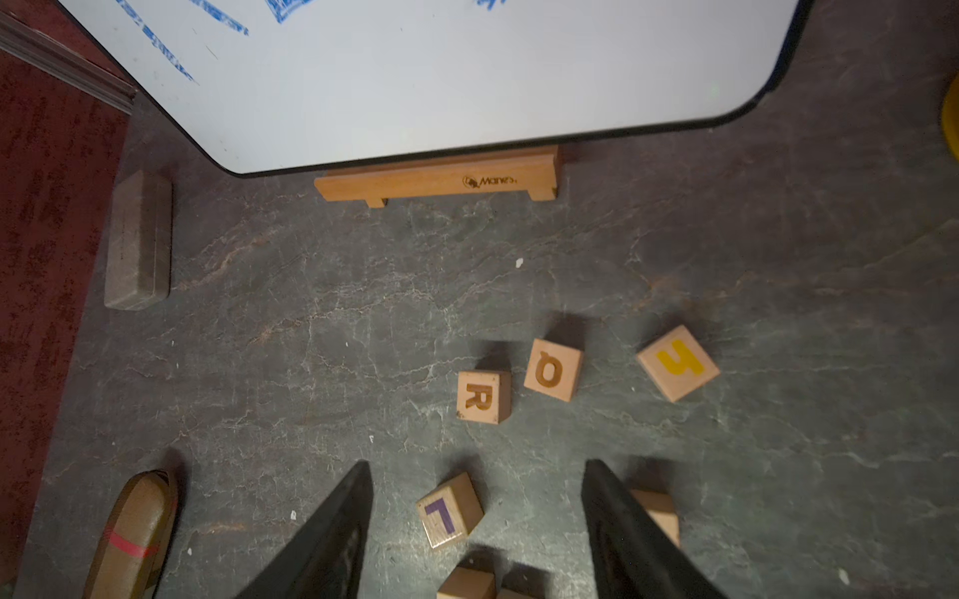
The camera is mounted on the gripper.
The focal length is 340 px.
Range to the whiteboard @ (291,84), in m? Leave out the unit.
0.226
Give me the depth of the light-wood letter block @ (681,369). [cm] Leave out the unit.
18.4
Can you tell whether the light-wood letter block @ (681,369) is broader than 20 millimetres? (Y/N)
Y
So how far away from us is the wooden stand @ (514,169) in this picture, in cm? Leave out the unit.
20.9
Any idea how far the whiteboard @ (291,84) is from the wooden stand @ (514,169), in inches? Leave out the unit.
6.3
